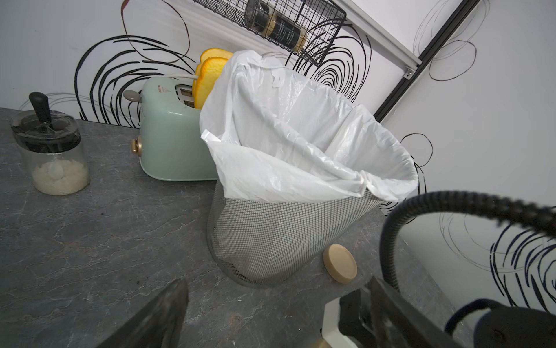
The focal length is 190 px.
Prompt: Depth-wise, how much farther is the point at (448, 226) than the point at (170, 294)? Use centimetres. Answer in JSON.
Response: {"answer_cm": 53.7}

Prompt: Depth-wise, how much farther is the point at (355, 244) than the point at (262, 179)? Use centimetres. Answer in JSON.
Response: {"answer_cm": 38.5}

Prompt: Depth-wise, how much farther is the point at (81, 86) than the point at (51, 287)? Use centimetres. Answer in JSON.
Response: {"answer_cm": 17.7}

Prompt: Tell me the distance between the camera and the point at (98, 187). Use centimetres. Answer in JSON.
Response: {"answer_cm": 34.7}

